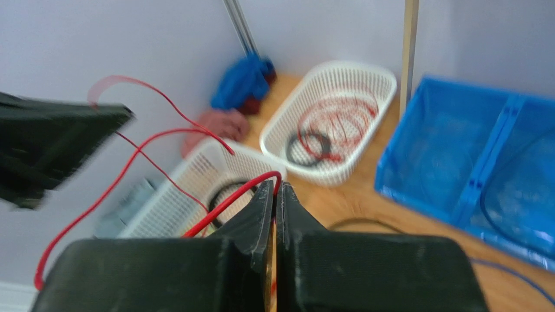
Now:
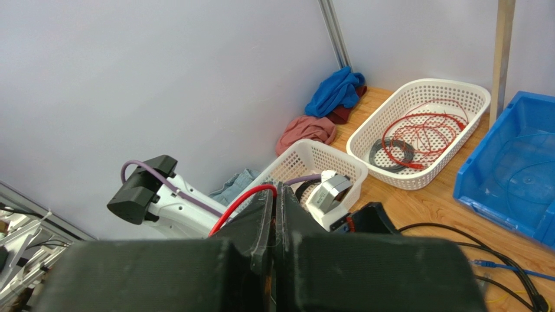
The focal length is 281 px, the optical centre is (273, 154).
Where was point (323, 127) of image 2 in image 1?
[232, 121]
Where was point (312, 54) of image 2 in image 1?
[213, 38]
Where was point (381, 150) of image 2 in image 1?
[298, 143]
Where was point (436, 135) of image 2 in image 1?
[350, 123]
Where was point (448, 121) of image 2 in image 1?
[360, 107]
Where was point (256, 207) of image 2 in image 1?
on the gripper
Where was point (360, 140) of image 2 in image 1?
[273, 133]
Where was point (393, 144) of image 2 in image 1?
[310, 135]
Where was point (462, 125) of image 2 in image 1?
[373, 111]
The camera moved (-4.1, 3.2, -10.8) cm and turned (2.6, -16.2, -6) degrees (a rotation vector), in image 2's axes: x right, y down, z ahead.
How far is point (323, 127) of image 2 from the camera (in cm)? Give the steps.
Match in image 1: (232, 121)
Lens distortion: small
With the camera's turn undone = (232, 121) rotated by (-2.6, 16.2, 6) degrees = (315, 134)
Parallax in x = 315 - 323 = -8 px, too small to triangulate
Estimated depth: about 92.4 cm
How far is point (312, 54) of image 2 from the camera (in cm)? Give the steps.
Match in image 1: (213, 38)
Lens distortion: small
With the camera's turn undone = (213, 38) rotated by (-2.6, 16.2, 6) degrees = (305, 53)
Parallax in x = 305 - 312 = -7 px, too small to triangulate
Estimated depth: about 98.1 cm
